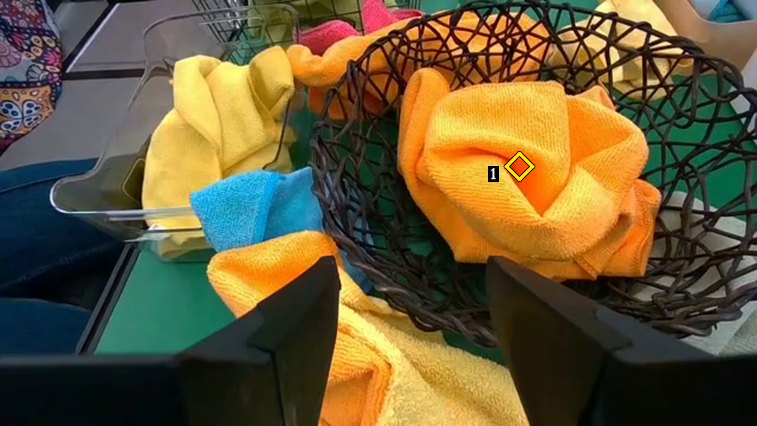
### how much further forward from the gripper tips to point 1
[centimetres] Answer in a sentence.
I'd say 14.8 cm.

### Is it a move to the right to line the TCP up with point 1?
yes

